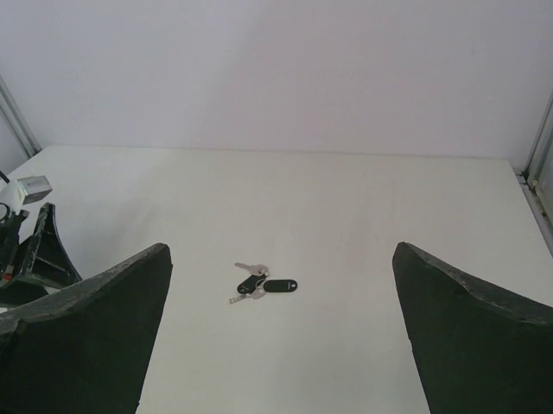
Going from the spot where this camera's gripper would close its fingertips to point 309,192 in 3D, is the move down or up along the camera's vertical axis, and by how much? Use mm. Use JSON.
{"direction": "up", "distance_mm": 44}

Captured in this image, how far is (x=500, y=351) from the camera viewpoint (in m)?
0.075

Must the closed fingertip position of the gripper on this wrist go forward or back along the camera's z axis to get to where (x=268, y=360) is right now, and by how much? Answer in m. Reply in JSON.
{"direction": "forward", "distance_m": 0.291}

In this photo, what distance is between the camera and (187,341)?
18.65 inches

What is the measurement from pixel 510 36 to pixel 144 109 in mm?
725

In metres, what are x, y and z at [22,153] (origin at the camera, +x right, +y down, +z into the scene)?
(-0.662, -0.138, 0.976)

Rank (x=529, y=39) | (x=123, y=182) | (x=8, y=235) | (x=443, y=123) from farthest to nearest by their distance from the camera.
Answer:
(x=123, y=182), (x=443, y=123), (x=529, y=39), (x=8, y=235)

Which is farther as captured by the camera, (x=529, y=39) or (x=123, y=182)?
(x=123, y=182)

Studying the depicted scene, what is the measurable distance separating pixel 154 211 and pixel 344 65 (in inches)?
17.49

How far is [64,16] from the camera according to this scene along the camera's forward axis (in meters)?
0.751

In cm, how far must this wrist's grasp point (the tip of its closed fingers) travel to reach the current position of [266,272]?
40.7

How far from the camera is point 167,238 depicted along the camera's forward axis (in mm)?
634

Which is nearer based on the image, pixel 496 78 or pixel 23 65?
pixel 496 78

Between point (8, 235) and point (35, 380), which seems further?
point (8, 235)

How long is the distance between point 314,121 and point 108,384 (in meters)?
0.714

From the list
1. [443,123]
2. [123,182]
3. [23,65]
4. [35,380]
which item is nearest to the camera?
[35,380]

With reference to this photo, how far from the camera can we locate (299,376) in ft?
1.379

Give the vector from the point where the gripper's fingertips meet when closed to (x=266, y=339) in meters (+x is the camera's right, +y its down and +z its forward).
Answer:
(-0.014, 0.148, 0.313)

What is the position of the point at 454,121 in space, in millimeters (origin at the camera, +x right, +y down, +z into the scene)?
(340, -164, 696)

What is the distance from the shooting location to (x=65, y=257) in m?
0.472

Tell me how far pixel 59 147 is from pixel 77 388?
103.4 centimetres

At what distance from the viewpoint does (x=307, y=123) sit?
0.772 metres

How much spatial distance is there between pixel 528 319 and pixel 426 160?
0.720 m

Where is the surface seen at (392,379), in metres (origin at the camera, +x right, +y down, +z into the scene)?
(0.128, 0.191, 0.405)

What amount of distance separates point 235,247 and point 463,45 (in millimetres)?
510

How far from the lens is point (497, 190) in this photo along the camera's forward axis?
643 mm

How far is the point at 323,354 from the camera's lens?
43.7cm
